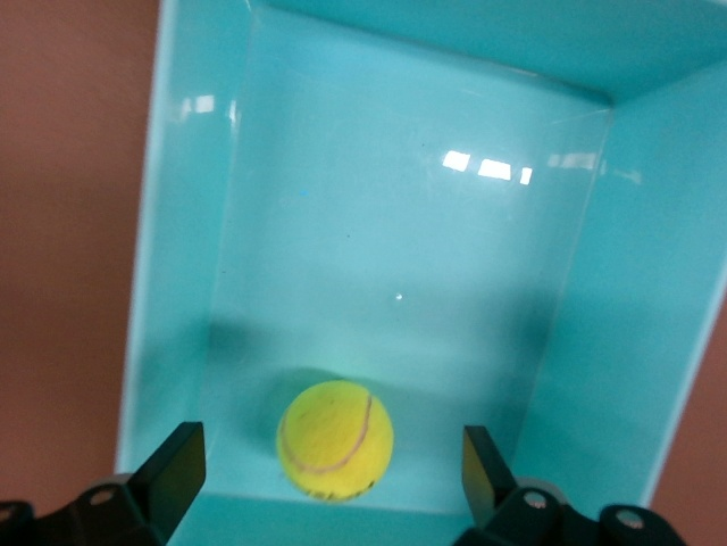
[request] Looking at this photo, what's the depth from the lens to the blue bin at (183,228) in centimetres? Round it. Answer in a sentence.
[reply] Its depth is about 19 centimeters.
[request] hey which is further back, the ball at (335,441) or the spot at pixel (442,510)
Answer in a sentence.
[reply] The spot at pixel (442,510) is the farther one.
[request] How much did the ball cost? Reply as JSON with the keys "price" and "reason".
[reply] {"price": null, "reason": "The photo doesn't show what the ball cost, so I can't tell."}
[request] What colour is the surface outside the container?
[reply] Reddish brown
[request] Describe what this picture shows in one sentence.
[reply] A yellow tennis ball sits inside a shiny light blue bin on a reddish-brown surface, with two dark gripper fingers at the bottom edge of the view.
